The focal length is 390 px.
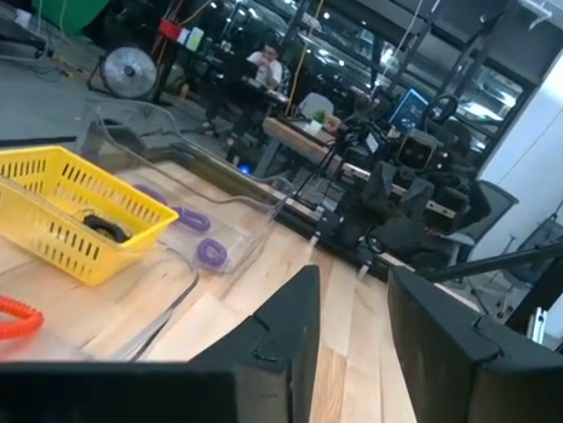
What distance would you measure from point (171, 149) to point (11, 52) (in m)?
3.69

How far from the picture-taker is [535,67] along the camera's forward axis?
11.423ft

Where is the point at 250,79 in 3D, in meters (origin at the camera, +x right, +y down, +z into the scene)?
(-0.286, -1.248, 3.771)

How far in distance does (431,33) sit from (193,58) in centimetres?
234.7

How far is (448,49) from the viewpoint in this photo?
3651 millimetres

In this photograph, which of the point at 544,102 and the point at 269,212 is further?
the point at 544,102

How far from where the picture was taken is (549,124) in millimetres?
3473

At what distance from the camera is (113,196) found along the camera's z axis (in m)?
0.44

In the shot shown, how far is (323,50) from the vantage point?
374.7cm

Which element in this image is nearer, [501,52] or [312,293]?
[312,293]

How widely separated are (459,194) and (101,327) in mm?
450

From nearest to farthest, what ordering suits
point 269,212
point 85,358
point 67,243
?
point 85,358
point 67,243
point 269,212

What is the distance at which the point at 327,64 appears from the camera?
12.321 feet

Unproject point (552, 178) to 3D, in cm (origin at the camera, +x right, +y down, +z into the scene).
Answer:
(263.4, -32.0, 354.3)

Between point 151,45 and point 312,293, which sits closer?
point 312,293

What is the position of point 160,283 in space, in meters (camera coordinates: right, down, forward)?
(-0.122, 0.073, 0.414)

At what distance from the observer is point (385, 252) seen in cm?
78.0

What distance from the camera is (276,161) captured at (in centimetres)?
204.6

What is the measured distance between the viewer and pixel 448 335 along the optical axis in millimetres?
66

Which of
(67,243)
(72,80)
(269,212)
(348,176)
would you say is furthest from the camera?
(72,80)

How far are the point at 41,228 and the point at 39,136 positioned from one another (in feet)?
8.34

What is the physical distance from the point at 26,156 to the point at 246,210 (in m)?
0.36

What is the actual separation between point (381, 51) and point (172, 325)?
3.90 metres
